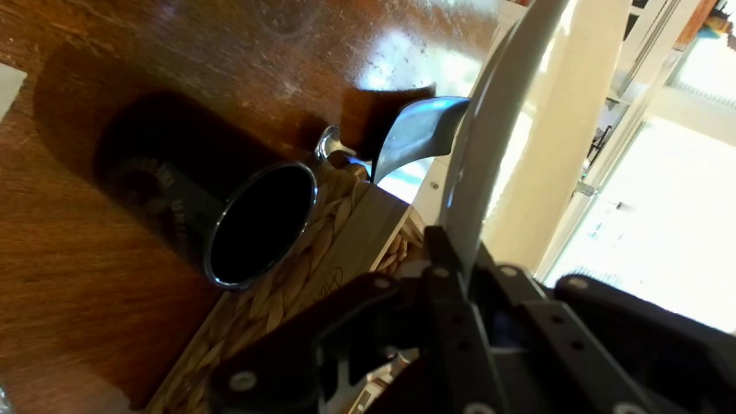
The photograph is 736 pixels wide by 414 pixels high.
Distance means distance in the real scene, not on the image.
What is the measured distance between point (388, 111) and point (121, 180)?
347 mm

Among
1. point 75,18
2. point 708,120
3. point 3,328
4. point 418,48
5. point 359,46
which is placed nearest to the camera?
point 75,18

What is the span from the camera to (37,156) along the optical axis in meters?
0.211

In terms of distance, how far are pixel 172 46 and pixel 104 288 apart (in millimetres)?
169

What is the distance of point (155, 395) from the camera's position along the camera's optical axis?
1.286 feet

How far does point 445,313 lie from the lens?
0.099 meters

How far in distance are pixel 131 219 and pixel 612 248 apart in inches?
90.60

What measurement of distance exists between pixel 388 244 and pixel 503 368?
11.09 inches

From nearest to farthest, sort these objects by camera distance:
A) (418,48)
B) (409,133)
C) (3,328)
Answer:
(3,328), (418,48), (409,133)

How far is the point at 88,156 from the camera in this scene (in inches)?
9.19

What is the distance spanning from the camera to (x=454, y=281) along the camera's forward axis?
4.82 inches

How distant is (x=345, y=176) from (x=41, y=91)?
25.1 centimetres

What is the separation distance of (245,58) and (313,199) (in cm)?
11.3

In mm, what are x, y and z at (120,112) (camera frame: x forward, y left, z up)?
(236, 140, 54)

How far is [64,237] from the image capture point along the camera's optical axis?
0.245m

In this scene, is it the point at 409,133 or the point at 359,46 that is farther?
the point at 409,133

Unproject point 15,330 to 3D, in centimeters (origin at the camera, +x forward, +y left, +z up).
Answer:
(24.9, 21.0, -7.2)

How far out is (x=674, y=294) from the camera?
2.045 m

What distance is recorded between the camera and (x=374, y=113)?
0.488m

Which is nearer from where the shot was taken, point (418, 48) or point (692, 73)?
point (418, 48)

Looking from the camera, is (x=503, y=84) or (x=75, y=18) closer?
(x=503, y=84)

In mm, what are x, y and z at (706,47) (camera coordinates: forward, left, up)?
(1789, -1420, 683)

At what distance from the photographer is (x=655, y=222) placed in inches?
79.17
